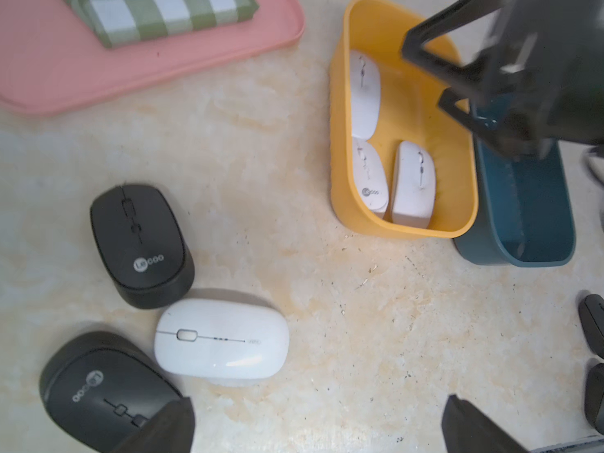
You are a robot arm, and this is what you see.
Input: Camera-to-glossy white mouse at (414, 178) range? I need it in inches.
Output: Approximately 12.3 inches
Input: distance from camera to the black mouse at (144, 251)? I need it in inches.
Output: Approximately 8.1 inches
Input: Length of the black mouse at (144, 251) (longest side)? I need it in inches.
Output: Approximately 3.7 inches
